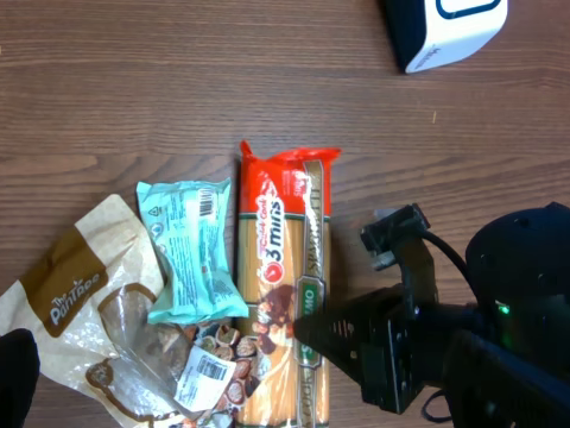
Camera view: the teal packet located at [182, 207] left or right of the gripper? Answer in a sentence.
To bring the tool in line with the teal packet, nudge it left.
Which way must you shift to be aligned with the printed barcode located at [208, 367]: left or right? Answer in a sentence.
To center on the printed barcode located at [208, 367], the arm must translate left.
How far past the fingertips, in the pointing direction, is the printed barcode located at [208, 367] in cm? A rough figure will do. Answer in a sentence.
The fingertips would draw level with the printed barcode located at [208, 367] after a forward move of 15 cm.
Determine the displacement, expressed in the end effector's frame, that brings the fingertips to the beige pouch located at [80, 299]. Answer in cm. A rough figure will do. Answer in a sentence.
In the end effector's own frame, reaching the beige pouch located at [80, 299] takes a move of 13 cm to the left, 12 cm down and 18 cm forward.
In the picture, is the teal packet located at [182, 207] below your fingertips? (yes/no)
No.
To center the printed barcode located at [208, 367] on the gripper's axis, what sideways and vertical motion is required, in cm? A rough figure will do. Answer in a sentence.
In the gripper's own frame, pointing the fingers straight at the printed barcode located at [208, 367] calls for a shift of 2 cm to the left and 18 cm down.
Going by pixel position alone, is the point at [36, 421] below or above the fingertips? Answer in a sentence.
In the photo, the point at [36, 421] is below the fingertips.
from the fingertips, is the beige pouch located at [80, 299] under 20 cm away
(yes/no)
no
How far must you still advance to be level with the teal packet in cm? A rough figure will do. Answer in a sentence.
Depth-wise, along the approach, the teal packet lies in front of the fingers by 23 cm.
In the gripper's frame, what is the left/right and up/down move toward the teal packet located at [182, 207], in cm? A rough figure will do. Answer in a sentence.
Aligning the claw with the teal packet located at [182, 207] in the tool frame takes 5 cm to the left and 7 cm down.
